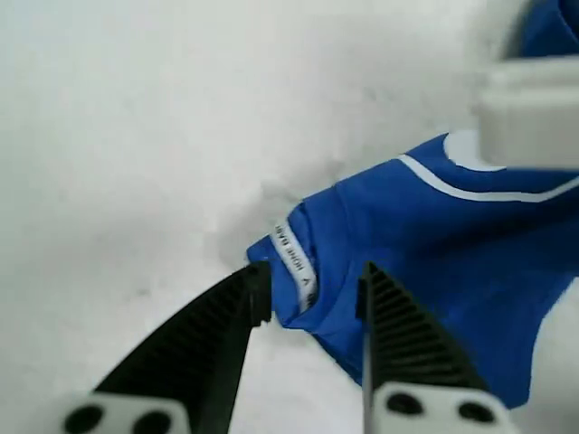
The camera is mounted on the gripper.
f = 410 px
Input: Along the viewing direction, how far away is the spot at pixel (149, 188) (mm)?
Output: 246 mm
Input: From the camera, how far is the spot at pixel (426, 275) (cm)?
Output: 21.9 cm
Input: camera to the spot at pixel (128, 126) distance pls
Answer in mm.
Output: 244 mm
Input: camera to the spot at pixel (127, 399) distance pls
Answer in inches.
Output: 3.0 in
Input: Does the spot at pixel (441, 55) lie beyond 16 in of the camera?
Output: No
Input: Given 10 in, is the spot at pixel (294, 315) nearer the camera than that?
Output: Yes
